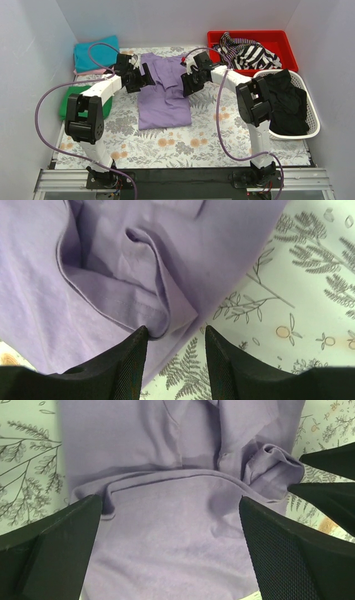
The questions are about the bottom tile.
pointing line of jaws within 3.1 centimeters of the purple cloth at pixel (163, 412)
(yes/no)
yes
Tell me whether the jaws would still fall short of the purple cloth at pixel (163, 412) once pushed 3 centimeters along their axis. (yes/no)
yes
